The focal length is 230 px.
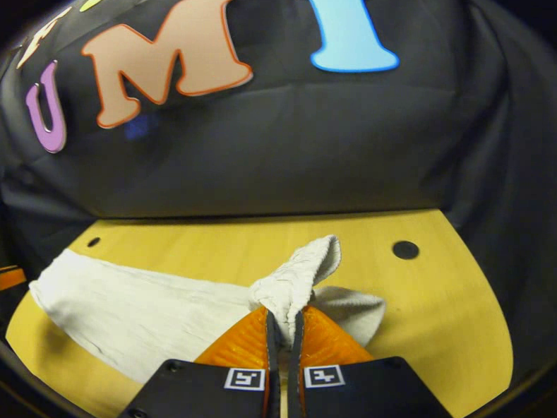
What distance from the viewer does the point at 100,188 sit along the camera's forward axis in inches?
19.63

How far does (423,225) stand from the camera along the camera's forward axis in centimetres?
42.6

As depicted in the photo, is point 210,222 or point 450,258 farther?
point 210,222

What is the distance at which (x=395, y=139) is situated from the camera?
37.5 centimetres

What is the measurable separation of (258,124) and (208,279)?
338 millimetres

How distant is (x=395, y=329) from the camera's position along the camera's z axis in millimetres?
241

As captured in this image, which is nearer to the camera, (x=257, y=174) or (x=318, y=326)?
(x=318, y=326)

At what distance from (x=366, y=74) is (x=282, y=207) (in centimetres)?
35.8

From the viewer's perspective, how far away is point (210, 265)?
16.46 inches

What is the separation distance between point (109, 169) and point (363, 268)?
0.639m

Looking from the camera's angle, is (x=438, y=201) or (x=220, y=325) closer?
(x=220, y=325)

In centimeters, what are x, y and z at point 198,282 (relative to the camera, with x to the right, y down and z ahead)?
(-14.5, 15.0, 37.3)

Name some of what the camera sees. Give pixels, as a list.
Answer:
- waist (300, 276)

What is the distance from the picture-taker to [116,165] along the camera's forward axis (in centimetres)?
45.2

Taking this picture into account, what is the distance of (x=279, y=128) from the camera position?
393mm

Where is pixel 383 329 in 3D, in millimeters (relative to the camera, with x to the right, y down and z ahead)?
(145, 189, 247)

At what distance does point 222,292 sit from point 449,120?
57.3cm

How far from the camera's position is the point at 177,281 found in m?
0.378
